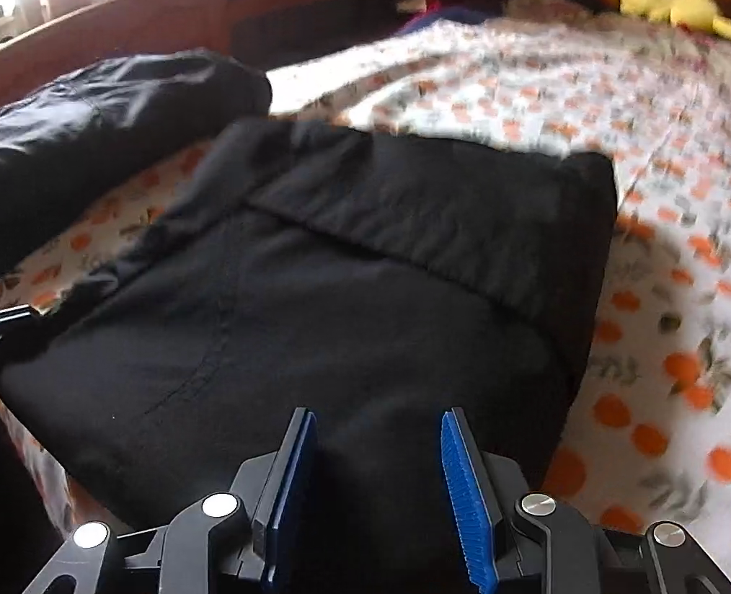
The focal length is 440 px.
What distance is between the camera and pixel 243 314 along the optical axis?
16.2 cm

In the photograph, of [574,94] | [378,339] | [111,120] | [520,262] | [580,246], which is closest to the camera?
[378,339]

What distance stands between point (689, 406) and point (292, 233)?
0.705 ft

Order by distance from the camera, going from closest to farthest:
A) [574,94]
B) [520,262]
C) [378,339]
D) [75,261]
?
1. [378,339]
2. [520,262]
3. [75,261]
4. [574,94]

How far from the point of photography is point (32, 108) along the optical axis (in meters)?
0.368

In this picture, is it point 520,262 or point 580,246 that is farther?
point 580,246

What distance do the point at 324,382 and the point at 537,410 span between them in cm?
7.2

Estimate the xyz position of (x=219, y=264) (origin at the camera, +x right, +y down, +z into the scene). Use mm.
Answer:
(-62, -14, 181)

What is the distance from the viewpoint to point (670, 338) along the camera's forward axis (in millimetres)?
218

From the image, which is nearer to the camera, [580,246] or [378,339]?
[378,339]

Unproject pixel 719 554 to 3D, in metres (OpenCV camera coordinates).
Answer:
(0.148, 0.108, 0.117)

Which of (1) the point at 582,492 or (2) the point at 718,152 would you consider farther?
(2) the point at 718,152

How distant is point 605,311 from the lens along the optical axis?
24.3 centimetres

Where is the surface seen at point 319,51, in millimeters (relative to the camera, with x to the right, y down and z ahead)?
(-158, -804, 1290)

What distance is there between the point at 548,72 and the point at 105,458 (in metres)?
0.788

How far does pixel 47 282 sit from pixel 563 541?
14.91 inches

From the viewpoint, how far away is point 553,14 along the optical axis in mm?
1178

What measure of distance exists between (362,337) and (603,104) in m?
0.598

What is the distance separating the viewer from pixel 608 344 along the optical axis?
0.730 feet

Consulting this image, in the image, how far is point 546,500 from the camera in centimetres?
7.1

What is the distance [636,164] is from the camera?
0.398m

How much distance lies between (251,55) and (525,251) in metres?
1.347

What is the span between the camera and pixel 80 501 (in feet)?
0.542
